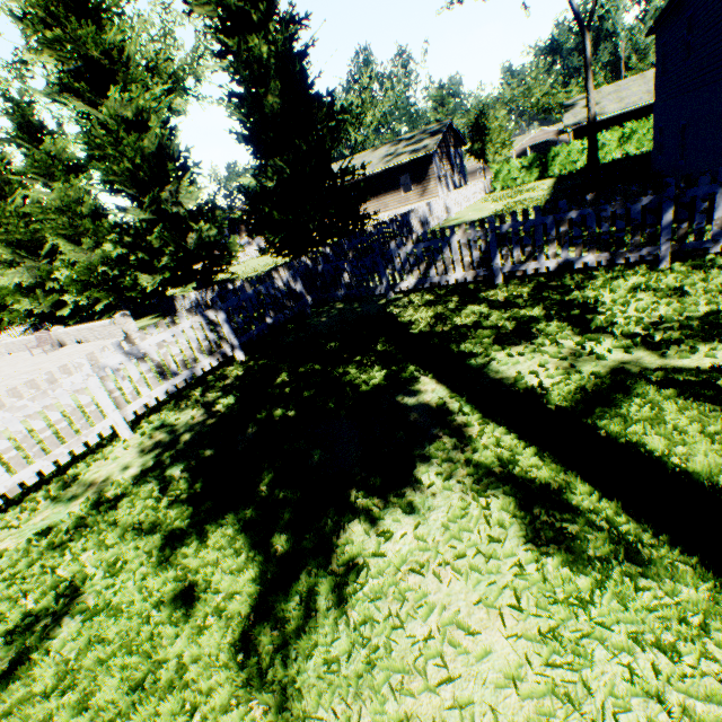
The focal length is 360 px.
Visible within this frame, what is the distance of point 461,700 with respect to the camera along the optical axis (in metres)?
1.76

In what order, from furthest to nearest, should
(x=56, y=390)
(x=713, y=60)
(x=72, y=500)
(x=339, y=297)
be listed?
(x=713, y=60), (x=339, y=297), (x=56, y=390), (x=72, y=500)

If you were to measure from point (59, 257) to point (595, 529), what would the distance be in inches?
1048

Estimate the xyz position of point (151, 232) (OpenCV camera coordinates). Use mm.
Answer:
(-9021, -5520, 15562)

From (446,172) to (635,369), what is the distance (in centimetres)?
3263

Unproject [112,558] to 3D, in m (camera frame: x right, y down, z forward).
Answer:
(-2.35, 1.87, 3.42)

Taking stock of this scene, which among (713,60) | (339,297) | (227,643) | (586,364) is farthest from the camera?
(713,60)

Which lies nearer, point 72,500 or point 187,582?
point 187,582

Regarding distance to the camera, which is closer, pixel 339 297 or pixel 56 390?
pixel 56 390

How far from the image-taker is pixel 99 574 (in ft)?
10.7

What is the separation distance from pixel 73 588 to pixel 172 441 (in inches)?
88.6

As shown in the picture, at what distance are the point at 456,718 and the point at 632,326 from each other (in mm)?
4457

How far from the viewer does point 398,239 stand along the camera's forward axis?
8.27 metres

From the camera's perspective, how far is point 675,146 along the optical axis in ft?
52.1

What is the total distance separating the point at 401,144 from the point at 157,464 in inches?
1353

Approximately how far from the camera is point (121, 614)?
2.72 metres

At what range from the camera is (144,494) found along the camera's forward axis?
4.21 metres

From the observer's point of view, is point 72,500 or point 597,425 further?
point 72,500

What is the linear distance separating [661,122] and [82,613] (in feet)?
88.5

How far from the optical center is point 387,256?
28.3 ft

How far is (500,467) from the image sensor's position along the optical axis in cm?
306

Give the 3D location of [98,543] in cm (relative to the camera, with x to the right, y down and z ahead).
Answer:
(-258, 179, 355)

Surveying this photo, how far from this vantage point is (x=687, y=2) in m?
13.4
